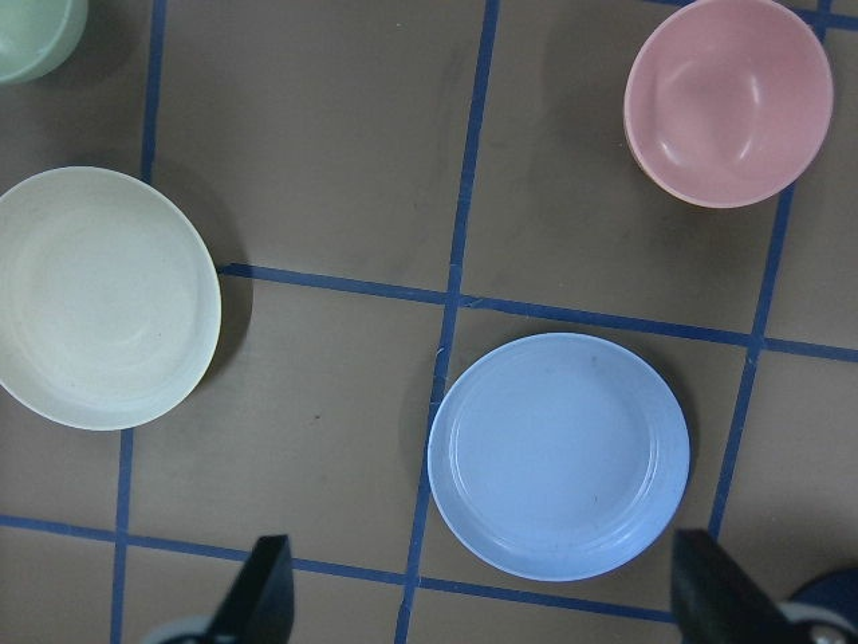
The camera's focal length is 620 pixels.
- need width of the blue plate at (559, 458)
Answer in mm.
- About 202 millimeters, judging by the image.
- I'd like the distance from the camera to the blue plate at (559, 458). Answer in mm.
- Depth: 503 millimeters.
